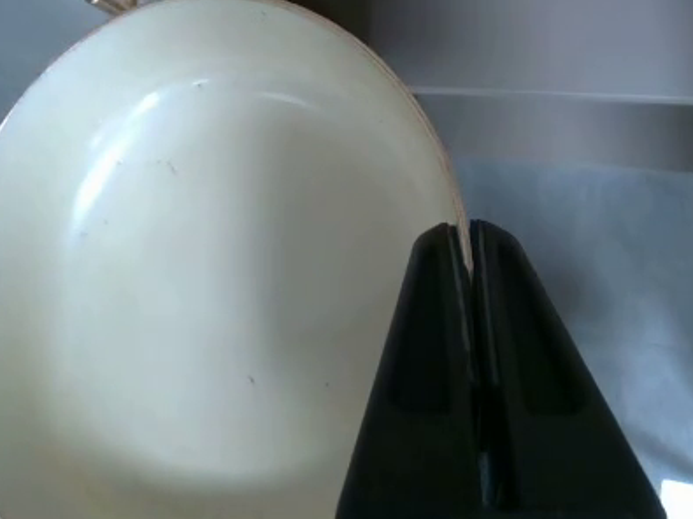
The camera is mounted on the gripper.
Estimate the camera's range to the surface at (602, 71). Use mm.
464 mm
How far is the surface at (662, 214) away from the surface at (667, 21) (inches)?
18.2 in
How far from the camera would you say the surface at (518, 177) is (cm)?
91.0 cm
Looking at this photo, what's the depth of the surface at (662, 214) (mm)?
829 mm
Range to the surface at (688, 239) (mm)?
811 mm
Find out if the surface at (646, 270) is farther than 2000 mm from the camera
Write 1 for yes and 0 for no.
0
